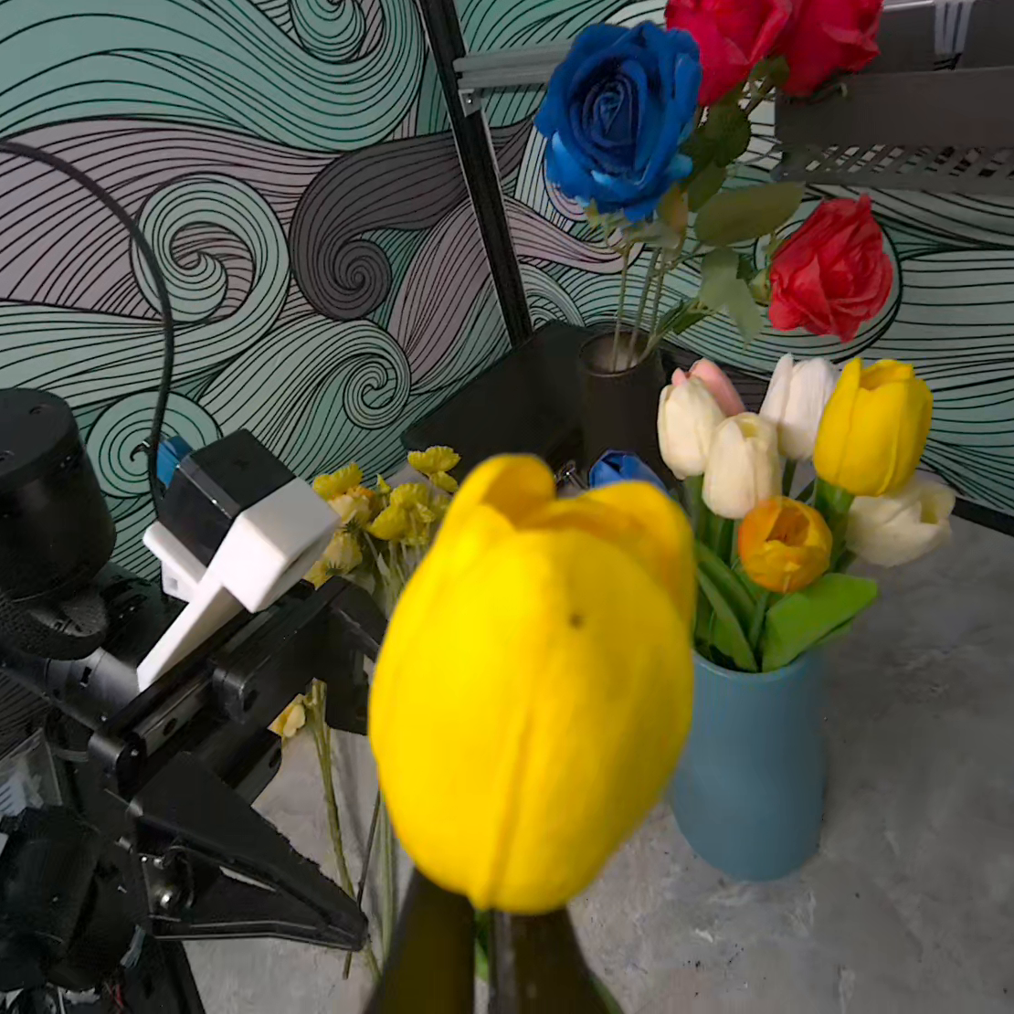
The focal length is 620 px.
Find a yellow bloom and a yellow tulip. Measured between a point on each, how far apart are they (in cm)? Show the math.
Yellow bloom: pixel (784, 536), depth ≈ 23.0 cm
Yellow tulip: pixel (510, 833), depth ≈ 6.3 cm
Difference in the image plane ≈ 11.2 cm
Depth difference = 23.0 - 6.3 = 16.7 cm
Distance = √(difference in the image plane² + depth difference²) = √(11.2² + 16.7²) = 20.1 cm
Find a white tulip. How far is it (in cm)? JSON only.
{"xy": [742, 479], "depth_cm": 25.5}
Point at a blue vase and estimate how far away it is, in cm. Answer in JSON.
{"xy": [747, 783], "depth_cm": 34.8}
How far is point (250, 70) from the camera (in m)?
0.617
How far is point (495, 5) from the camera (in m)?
0.687
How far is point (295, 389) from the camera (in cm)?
75.8
